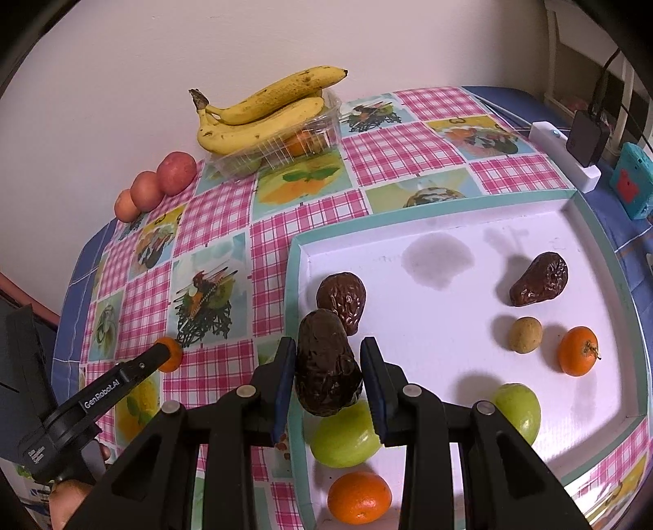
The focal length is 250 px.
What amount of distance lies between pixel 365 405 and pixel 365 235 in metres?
0.131

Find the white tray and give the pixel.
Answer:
(592, 412)

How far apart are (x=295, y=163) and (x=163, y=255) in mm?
221

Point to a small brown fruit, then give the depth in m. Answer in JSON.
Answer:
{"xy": [525, 335], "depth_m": 0.123}

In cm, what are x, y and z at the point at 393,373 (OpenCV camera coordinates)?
(2.6, 3.5, 8.8)

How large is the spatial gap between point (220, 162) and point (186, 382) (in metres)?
0.259

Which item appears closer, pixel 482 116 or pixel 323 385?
pixel 323 385

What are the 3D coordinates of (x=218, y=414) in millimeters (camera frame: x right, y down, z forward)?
(-32, 40, 62)

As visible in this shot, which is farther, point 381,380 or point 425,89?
point 425,89

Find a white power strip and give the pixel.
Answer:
(565,157)

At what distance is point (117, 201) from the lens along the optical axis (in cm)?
36.9

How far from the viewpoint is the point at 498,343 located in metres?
0.143

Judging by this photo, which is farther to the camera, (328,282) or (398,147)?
(398,147)

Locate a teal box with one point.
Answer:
[633, 184]

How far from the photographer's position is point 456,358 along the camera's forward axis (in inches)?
5.88

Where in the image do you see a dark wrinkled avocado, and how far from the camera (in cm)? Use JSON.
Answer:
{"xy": [327, 369], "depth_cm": 9.9}

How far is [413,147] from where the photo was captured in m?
0.248

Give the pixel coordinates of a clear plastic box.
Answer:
(282, 151)

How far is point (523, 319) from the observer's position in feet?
0.426

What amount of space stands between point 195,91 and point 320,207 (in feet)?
0.813

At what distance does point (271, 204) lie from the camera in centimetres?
26.4

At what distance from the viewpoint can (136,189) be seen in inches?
13.58

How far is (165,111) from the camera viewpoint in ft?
1.028
